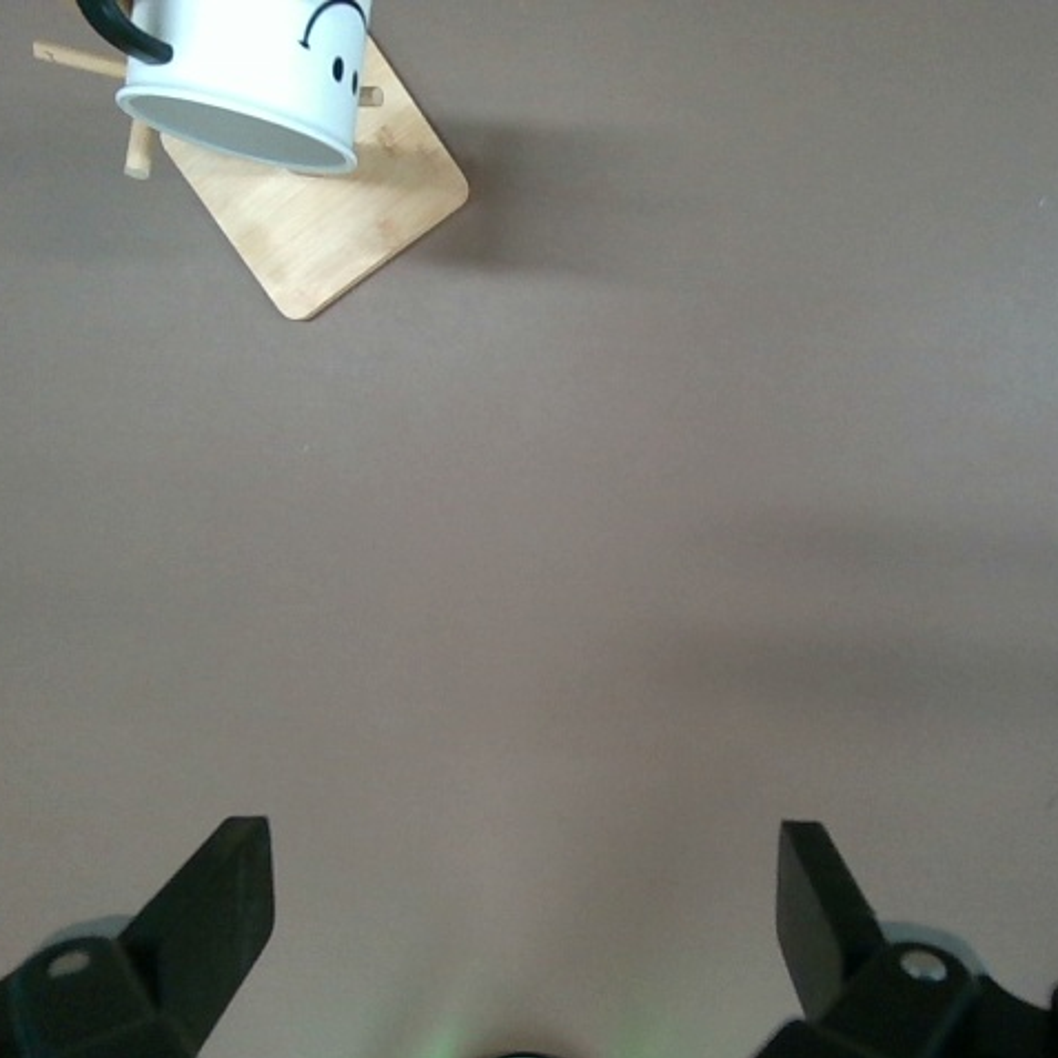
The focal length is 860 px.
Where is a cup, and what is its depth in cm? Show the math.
Position in the image: (253, 78)
Endpoints: (125, 86), (360, 86)
Apparent size = 360 − 125 = 235 px
Actual size ≈ 8.9 cm
Depth = focal length × actual size ÷ apparent size = 860 × 8.9 ÷ 235 = 32.6 cm
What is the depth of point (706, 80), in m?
0.582
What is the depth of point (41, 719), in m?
0.673
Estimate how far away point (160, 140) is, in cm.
59.9
